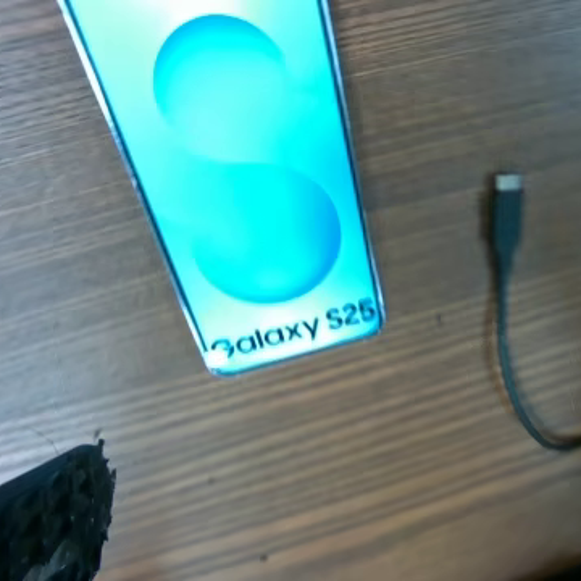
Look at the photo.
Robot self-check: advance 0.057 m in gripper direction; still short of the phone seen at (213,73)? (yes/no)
yes

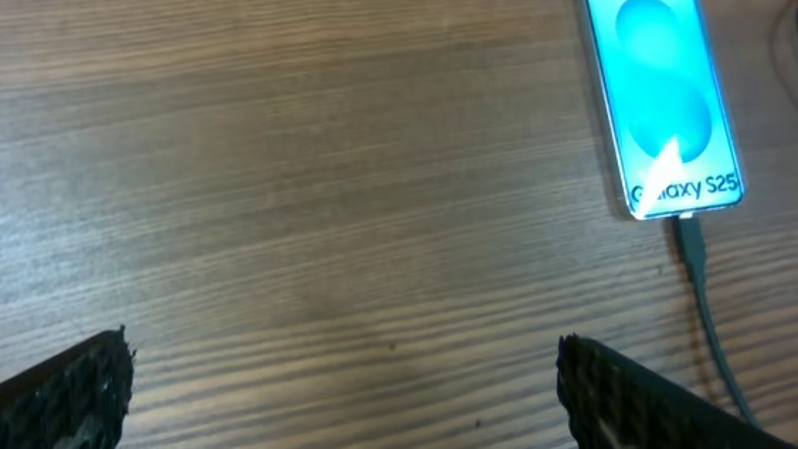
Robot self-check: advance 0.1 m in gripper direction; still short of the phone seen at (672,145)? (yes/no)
yes

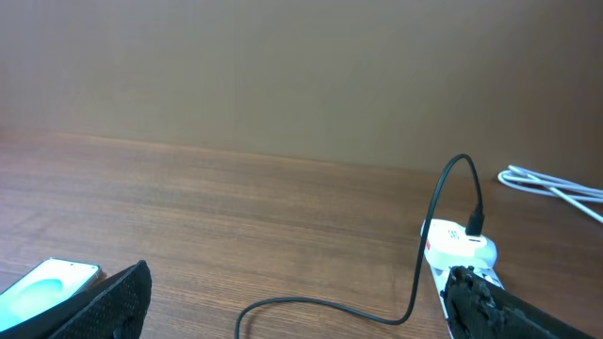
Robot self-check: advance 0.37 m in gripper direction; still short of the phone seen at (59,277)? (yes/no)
no

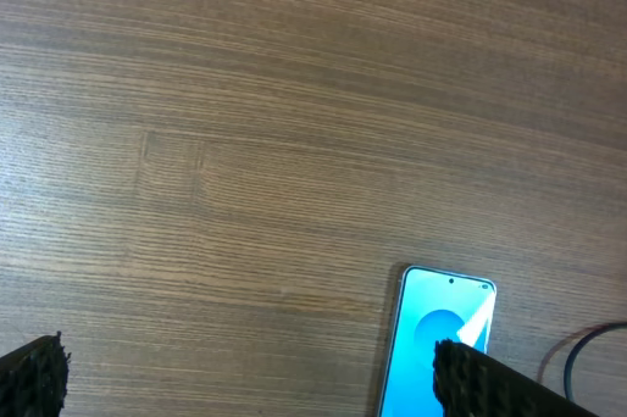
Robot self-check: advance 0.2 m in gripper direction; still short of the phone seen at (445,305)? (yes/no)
no

